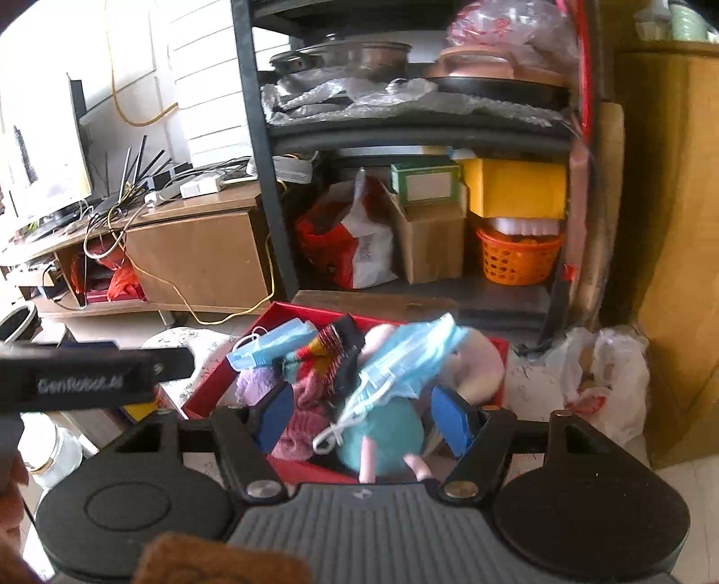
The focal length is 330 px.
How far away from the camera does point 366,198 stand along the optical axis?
704 mm

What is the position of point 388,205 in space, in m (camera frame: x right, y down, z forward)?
(0.058, -0.231, 0.698)

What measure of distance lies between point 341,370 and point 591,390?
18.99 inches

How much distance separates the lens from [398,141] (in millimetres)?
479

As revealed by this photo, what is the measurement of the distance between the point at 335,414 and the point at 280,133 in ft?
1.528

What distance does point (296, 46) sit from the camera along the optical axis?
643 millimetres

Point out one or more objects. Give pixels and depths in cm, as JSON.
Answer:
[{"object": "plush toy", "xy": [477, 364], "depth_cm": 27.1}, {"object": "striped knitted sock", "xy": [333, 355], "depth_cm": 27.9}, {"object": "red box", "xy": [211, 387], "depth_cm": 32.0}]

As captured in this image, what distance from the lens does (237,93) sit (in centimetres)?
72.0

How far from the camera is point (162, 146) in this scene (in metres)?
0.892

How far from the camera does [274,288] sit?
70.8cm

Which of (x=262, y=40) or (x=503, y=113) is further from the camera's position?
(x=262, y=40)

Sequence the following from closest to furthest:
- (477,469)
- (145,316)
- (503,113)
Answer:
(477,469) → (503,113) → (145,316)

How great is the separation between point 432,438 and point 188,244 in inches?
25.85

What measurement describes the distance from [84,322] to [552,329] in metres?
1.566

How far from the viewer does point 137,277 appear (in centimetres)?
76.0

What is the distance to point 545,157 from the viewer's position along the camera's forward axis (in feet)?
1.700

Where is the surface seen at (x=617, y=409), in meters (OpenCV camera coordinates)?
(0.382, 0.145, 0.379)

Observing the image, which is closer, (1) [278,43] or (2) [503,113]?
(2) [503,113]
